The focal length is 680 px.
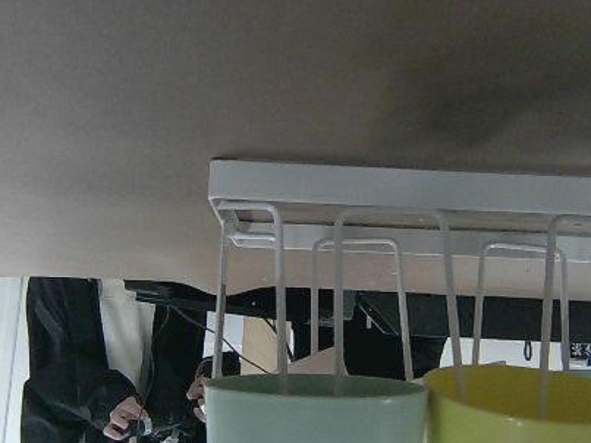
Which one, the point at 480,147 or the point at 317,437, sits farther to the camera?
the point at 480,147

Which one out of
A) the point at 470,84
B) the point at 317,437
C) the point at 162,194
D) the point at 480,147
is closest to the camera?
the point at 470,84

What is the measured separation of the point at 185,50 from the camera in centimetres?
16.0

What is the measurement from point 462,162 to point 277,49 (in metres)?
0.104

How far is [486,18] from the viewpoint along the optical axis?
0.138 meters

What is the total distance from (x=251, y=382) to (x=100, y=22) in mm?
149

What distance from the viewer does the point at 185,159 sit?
0.833 ft

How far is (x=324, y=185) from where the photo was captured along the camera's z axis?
0.245 meters

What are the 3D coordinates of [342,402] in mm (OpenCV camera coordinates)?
(14, 53, 199)

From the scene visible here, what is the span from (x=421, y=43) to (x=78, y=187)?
0.659 ft

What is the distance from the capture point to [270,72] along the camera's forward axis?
0.170 metres

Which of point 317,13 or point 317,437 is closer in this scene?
point 317,13

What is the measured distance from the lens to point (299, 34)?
15.0 centimetres

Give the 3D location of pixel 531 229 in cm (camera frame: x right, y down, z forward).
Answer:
(12.6, 0.4, 36.3)

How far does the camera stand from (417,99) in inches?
7.21

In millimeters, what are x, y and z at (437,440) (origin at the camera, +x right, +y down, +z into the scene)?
(48, 74, 228)

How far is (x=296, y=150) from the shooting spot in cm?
23.4

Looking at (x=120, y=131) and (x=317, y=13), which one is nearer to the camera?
(x=317, y=13)

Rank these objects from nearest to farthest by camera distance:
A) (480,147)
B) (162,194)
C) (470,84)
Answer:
(470,84) → (480,147) → (162,194)

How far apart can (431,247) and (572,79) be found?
0.695 ft

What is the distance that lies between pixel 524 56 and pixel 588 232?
23.3 centimetres

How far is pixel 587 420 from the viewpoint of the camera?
24.4 cm

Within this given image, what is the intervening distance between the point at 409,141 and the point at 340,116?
31 millimetres
